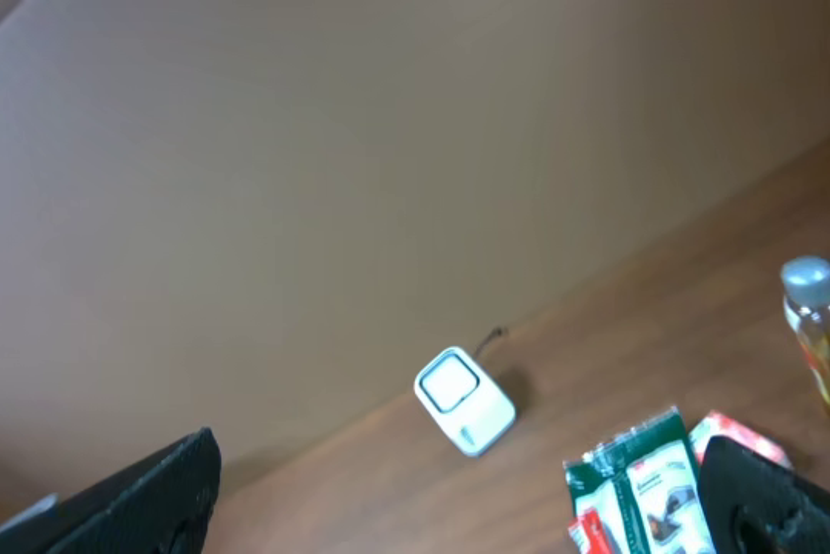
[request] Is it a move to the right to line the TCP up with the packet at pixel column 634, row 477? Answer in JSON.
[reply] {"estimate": true}
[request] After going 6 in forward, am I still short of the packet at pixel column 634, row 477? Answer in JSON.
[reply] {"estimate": true}
